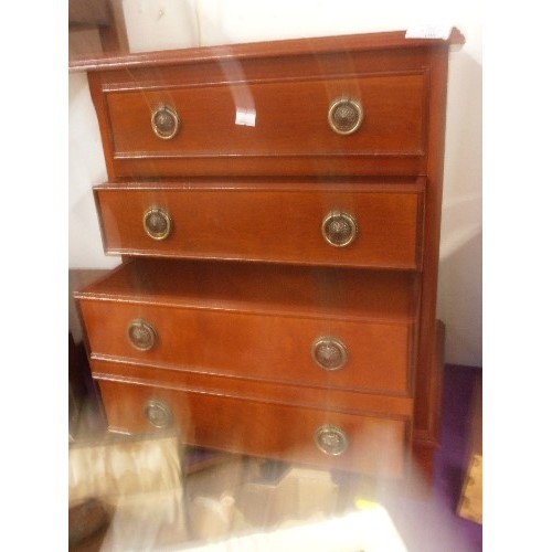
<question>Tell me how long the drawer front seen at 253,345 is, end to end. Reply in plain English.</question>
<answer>Based on the photo, the length of the drawer front seen at 253,345 is estimated at 0.47 meters.</answer>
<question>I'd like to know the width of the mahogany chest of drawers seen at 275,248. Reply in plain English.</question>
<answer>The estimated width of the mahogany chest of drawers seen at 275,248 is 0.61 meters.</answer>
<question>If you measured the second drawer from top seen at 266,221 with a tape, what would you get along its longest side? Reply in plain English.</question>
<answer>Judging from the image, the second drawer from top seen at 266,221 is about 0.47 meters long.</answer>
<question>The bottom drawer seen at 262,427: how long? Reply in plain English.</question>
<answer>The estimate for the length of the bottom drawer seen at 262,427 is 0.47 meters.</answer>
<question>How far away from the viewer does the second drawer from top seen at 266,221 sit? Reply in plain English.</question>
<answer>Measured from the camera, the second drawer from top seen at 266,221 is 1.22 meters away.</answer>
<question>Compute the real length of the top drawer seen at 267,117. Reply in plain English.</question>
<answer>Based on the photo, the length of the top drawer seen at 267,117 is estimated at 0.48 meters.</answer>
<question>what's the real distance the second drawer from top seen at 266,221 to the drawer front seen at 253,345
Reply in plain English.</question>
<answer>A straight line from the second drawer from top seen at 266,221 to the drawer front seen at 253,345 would be 0.18 meters long.</answer>
